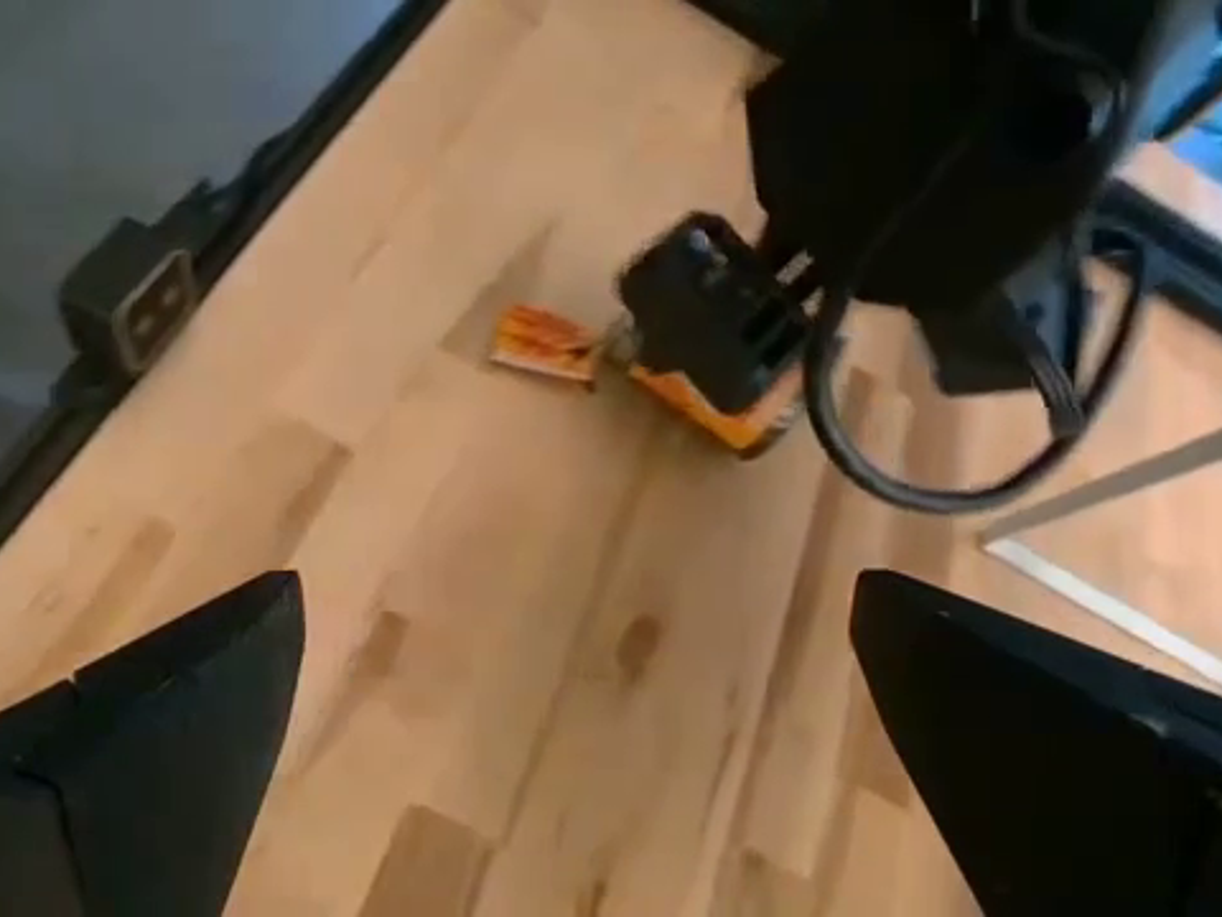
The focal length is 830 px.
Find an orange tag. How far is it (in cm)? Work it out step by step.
Pixel: (543, 345)
Endpoints: (498, 331), (596, 356)
Apparent size = √((596 − 498)² + (356 − 331)²) = 101 px
Actual size ≈ 5.3 cm
Depth = focal length × actual size ÷ apparent size = 830 × 5.3 ÷ 101 = 43.6 cm
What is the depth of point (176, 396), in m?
0.357
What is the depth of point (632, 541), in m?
0.398
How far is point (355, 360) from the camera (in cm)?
39.0
